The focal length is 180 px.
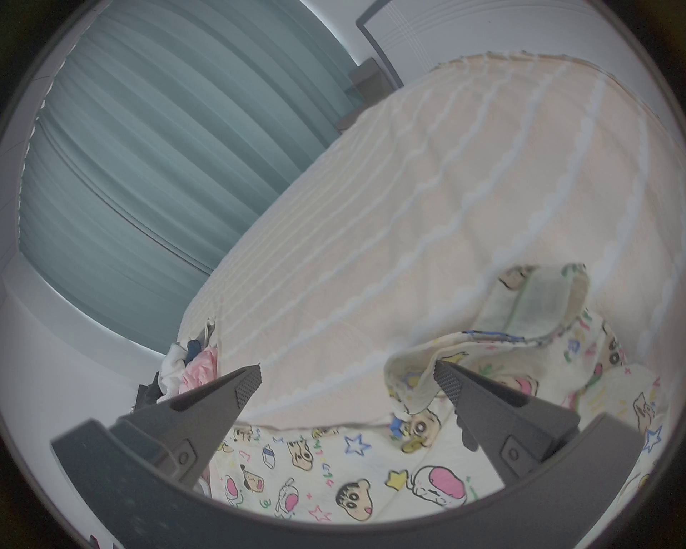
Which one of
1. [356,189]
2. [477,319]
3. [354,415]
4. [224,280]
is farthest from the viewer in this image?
[224,280]

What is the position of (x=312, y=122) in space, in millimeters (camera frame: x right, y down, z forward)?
(-188, -962, 952)

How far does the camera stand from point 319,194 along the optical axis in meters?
0.509

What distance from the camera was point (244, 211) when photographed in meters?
1.101

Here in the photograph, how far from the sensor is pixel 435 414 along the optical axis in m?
0.110

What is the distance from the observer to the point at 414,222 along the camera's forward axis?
23.1 cm

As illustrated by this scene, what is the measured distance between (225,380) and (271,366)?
0.242 meters

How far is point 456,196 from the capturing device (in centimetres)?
19.9

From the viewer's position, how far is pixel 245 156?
90.3cm

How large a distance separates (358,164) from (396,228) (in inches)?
10.88

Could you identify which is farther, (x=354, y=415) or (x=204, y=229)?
(x=204, y=229)

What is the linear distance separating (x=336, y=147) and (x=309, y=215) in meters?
0.428

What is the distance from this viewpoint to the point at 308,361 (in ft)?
0.762

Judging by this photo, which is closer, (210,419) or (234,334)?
(210,419)

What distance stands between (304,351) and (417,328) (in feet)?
0.517

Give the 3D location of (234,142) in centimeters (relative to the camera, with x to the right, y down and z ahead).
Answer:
(-62.3, -76.4, 83.3)

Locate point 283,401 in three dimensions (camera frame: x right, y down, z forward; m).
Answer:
(-0.082, 0.175, 0.220)

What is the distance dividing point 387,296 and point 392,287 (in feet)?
0.041

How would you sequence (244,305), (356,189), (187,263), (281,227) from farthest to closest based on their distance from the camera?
(187,263) → (281,227) → (244,305) → (356,189)

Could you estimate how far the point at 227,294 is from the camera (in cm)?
60.1

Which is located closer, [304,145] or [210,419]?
[210,419]

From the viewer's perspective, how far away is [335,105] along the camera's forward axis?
94.7cm

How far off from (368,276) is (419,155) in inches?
8.93
